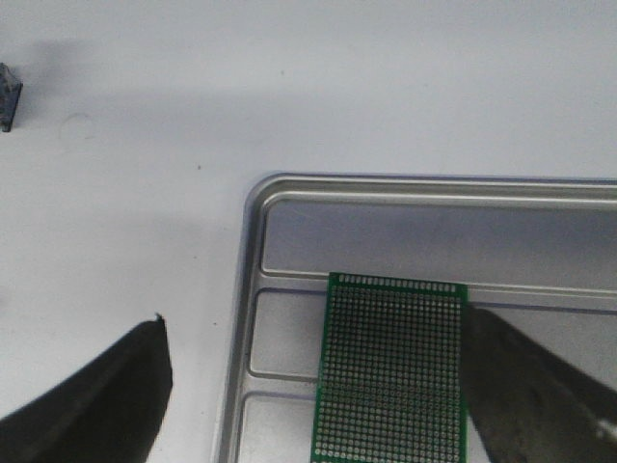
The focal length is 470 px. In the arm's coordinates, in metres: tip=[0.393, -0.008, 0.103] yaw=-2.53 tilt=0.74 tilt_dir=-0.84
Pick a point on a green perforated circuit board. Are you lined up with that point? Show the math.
Green perforated circuit board: at (390, 405)
Going straight down, the gripper lands at: (342, 375)
Offset right in the picture ≈ 0.019 m
Offset up in the picture ≈ -0.012 m
Picture right, in the arm's axes = (cos(yaw), sin(yaw)) = (cos(-2.53), sin(-2.53)) = (-0.819, -0.574)
Picture up, in the arm's axes = (-sin(yaw), cos(yaw)) = (0.574, -0.819)
Move = offset right × picture right + offset up × picture up = 0.019 × (-0.819, -0.574) + (-0.012) × (0.574, -0.819) = (-0.022, -0.001) m
Target = tip + move = (0.393, -0.008) + (-0.022, -0.001) = (0.371, -0.009) m
Distance to move = √((-0.022)² + (-0.001)²) = 0.022 m
Lined up (within 0.02 m)? 0.022 ≥ 0.02, so no
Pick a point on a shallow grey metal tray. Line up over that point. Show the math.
Shallow grey metal tray: at (530, 243)
Going straight down, the gripper lands at: (342, 375)
Offset right in the picture ≈ 0.086 m
Offset up in the picture ≈ 0.055 m
Picture right, in the arm's axes = (cos(yaw), sin(yaw)) = (cos(-2.53), sin(-2.53)) = (-0.819, -0.574)
Picture up, in the arm's axes = (-sin(yaw), cos(yaw)) = (0.574, -0.819)
Move = offset right × picture right + offset up × picture up = 0.086 × (-0.819, -0.574) + 0.055 × (0.574, -0.819) = (-0.039, -0.094) m
Target = tip + move = (0.393, -0.008) + (-0.039, -0.094) = (0.354, -0.102) m
Distance to move = √((-0.039)² + (-0.094)²) = 0.102 m
Lined up already (within 0.02 m)? 0.102 ≥ 0.02, so no
